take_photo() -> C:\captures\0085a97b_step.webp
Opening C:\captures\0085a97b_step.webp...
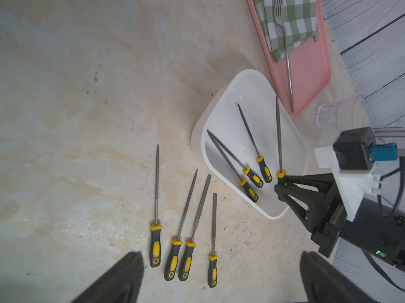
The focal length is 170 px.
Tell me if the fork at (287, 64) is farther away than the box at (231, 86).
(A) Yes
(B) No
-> (A)
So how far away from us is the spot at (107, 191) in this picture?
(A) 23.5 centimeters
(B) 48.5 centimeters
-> (A)
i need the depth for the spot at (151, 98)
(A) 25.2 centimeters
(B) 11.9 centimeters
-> (A)
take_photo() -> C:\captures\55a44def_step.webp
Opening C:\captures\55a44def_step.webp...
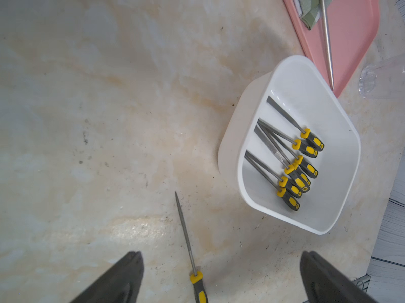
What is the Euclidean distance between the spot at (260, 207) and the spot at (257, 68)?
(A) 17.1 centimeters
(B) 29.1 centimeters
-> (A)
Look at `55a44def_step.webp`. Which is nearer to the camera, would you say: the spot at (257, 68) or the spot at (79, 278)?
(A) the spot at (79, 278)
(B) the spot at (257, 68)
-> (A)
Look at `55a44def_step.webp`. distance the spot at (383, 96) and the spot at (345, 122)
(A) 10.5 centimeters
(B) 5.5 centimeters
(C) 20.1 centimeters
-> (C)
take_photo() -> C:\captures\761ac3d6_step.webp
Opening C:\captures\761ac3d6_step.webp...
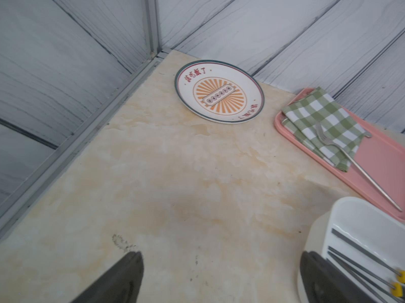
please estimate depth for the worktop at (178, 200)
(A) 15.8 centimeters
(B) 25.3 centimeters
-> (B)
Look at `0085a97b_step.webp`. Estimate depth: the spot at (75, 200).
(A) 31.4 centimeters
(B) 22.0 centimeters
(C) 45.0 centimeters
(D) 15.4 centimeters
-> (B)
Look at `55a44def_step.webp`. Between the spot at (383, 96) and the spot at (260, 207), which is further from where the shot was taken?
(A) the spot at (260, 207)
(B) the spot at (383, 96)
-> (B)
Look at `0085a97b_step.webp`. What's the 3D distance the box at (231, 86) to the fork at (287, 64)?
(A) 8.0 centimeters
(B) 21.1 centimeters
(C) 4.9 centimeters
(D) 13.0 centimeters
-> (B)
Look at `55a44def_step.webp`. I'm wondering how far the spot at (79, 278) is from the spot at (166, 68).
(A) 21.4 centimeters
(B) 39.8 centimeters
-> (A)
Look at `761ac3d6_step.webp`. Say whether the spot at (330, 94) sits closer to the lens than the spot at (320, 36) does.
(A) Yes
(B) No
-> (B)
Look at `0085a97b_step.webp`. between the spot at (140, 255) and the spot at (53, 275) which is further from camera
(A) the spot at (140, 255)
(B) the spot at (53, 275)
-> (B)
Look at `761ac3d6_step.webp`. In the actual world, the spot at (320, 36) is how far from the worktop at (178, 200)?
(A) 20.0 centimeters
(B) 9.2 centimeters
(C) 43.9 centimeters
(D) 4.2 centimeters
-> (C)
